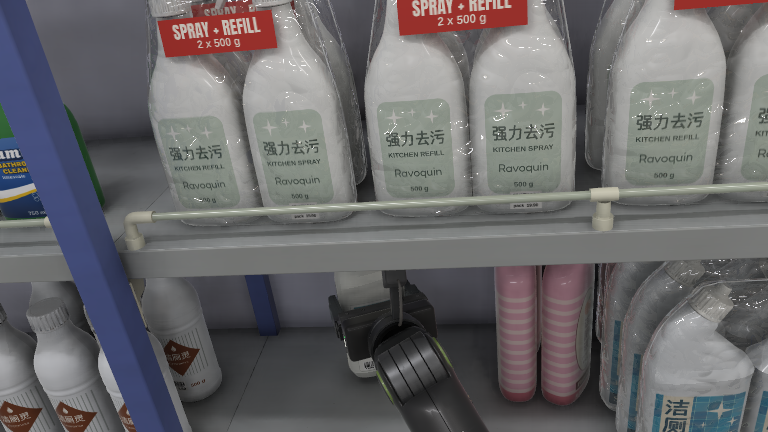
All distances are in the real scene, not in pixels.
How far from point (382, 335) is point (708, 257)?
0.344 m

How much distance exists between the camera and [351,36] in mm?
783

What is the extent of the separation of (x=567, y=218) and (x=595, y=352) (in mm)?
420

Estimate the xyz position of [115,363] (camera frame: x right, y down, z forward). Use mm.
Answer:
(-261, 143, 603)

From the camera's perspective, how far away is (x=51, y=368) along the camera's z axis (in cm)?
72.8

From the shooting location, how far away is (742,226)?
1.630 ft

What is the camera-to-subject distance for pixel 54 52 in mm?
840

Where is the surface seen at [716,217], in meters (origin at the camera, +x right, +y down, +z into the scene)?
(0.274, 0.001, 0.512)

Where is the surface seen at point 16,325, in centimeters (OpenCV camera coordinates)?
(-64.6, 19.2, 109.1)

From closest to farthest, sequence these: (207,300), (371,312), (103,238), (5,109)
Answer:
(5,109), (103,238), (371,312), (207,300)

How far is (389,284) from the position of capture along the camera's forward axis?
0.682m

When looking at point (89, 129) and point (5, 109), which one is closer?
point (5, 109)

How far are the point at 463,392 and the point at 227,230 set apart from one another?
0.931 ft

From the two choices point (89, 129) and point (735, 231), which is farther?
point (89, 129)

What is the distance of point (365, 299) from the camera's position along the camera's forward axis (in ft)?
2.662

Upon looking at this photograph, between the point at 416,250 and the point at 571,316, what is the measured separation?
0.939ft

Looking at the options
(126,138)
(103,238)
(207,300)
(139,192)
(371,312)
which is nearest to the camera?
(103,238)

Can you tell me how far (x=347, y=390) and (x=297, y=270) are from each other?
14.39 inches

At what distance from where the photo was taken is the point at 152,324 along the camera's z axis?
82.5 centimetres

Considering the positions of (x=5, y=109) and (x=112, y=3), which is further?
(x=112, y=3)

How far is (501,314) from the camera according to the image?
2.492ft

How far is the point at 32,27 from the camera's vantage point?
1.570 feet

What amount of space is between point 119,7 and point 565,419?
0.776 meters
